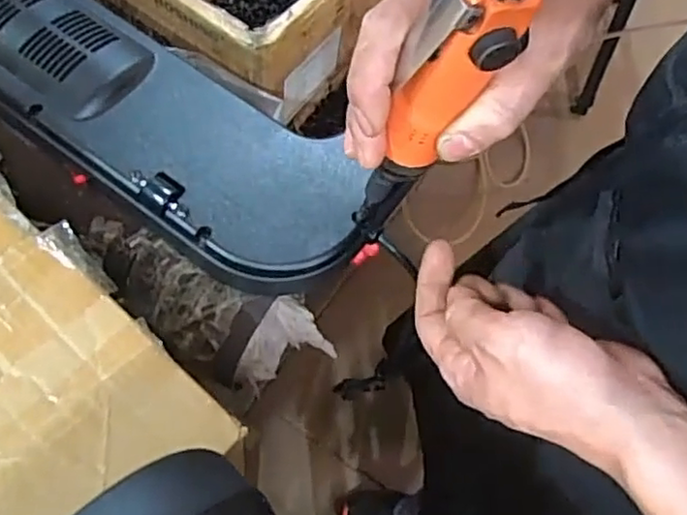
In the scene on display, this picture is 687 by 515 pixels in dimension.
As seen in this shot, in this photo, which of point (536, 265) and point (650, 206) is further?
point (536, 265)

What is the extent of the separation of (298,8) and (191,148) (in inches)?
8.83

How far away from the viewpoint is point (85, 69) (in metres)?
0.47

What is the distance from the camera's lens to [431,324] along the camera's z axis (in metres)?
0.41

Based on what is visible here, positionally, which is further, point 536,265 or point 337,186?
point 536,265

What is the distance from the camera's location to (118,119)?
46.3 centimetres

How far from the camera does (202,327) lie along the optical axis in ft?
1.53

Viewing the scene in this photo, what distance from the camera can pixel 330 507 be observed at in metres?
1.23

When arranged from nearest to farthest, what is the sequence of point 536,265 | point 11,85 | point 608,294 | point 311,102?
point 608,294, point 11,85, point 536,265, point 311,102

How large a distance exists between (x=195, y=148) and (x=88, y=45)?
0.397ft

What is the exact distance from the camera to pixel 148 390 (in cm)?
35.6

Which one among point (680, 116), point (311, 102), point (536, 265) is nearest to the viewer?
point (680, 116)

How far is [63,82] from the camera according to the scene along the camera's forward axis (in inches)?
18.40

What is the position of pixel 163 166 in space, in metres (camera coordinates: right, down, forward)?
(-0.128, -0.065, 0.455)

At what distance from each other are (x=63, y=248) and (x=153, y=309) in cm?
10.9

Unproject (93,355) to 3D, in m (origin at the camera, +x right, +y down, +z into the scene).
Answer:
(-0.138, 0.054, 0.357)

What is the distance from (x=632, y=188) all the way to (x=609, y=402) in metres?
0.12

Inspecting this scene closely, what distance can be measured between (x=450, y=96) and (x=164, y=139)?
239 millimetres

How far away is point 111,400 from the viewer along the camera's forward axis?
0.35 metres

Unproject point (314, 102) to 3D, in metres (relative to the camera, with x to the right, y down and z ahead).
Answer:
(-0.035, -0.179, 0.749)

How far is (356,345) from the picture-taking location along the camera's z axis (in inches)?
52.03

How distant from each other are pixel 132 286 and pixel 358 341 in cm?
87.8
